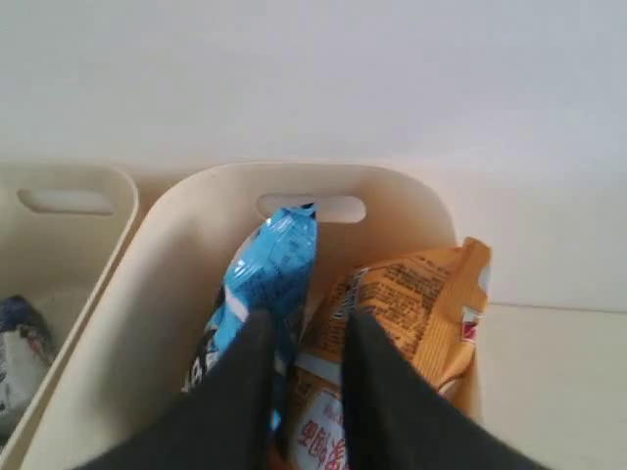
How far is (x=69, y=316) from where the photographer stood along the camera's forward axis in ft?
1.348

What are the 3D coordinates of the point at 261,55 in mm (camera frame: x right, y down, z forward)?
(-27, -84, 255)

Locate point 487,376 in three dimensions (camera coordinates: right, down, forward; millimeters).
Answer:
(125, 116, 346)

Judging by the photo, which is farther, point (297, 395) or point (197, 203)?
point (197, 203)

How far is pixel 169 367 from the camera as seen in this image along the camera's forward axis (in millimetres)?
300

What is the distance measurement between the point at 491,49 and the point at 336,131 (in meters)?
0.093

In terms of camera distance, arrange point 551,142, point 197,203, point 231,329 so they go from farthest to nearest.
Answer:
1. point 197,203
2. point 551,142
3. point 231,329

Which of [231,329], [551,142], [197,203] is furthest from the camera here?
[197,203]

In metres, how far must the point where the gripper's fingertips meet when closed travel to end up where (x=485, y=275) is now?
0.107

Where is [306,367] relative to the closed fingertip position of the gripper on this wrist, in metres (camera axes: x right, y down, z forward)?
(-0.002, 0.044, 0.120)

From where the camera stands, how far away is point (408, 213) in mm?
297

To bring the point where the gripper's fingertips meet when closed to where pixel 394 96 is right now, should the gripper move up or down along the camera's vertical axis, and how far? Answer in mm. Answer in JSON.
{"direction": "up", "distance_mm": 96}

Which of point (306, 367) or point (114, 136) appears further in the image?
point (114, 136)

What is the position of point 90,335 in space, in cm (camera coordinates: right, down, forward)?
(-10.8, 5.9, 23.7)

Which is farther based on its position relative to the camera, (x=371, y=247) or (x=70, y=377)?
(x=371, y=247)

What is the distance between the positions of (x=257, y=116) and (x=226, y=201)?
0.069 metres

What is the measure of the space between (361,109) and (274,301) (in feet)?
0.381

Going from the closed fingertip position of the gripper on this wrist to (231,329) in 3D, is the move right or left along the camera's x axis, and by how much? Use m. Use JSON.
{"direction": "left", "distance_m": 0.038}

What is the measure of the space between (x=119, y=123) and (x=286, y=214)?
127 millimetres

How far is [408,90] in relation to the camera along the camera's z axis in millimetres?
258

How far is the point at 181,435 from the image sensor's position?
6.6cm

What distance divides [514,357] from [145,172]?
296mm

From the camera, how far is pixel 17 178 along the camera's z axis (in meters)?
0.360

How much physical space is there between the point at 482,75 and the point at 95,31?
8.03 inches

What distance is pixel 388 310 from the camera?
0.216 meters

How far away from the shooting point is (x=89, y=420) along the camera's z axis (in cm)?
22.4

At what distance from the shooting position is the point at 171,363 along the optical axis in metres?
0.303
